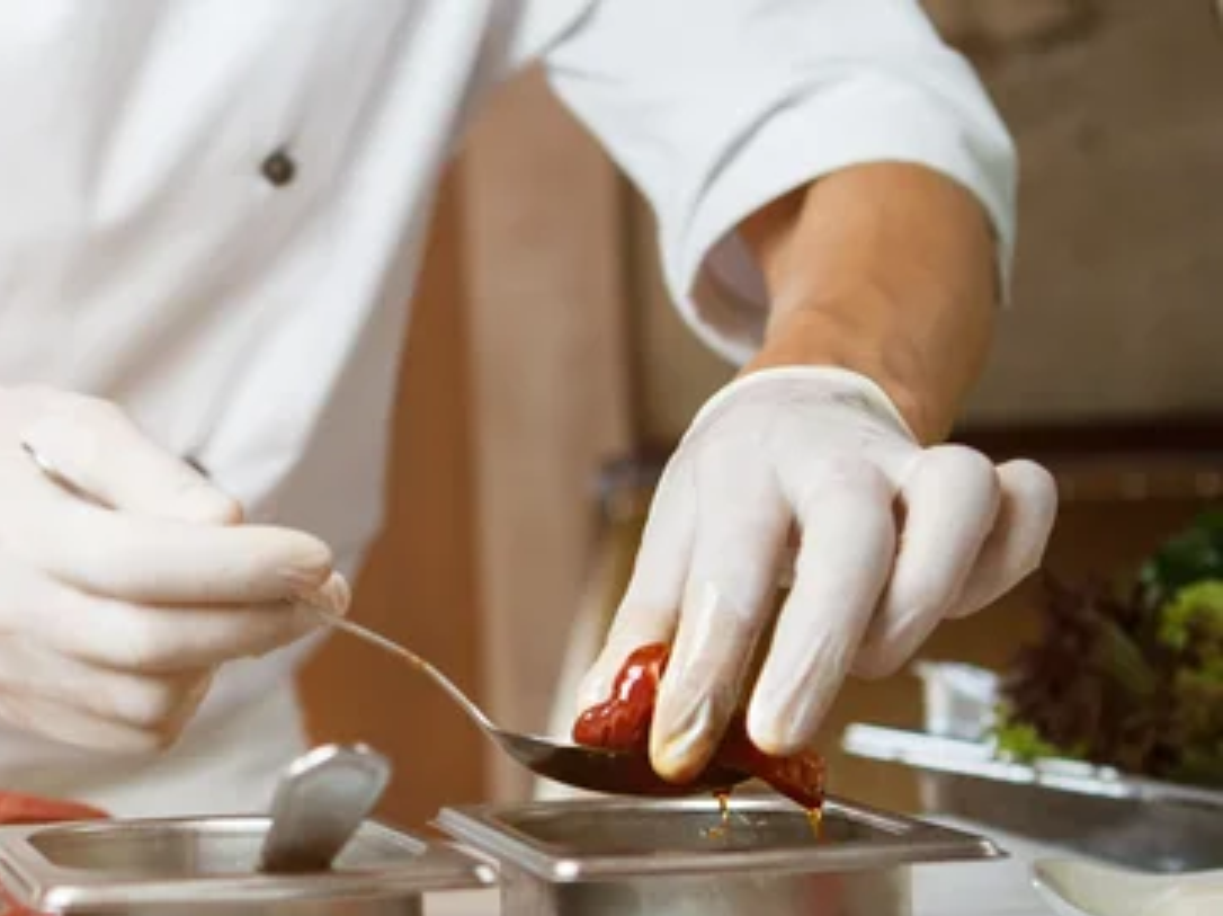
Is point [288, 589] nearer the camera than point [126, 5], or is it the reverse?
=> Point [288, 589].
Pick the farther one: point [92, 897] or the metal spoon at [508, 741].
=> The metal spoon at [508, 741].
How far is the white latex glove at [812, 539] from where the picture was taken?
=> 94.2 centimetres.
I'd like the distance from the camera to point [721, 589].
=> 93.0 centimetres.
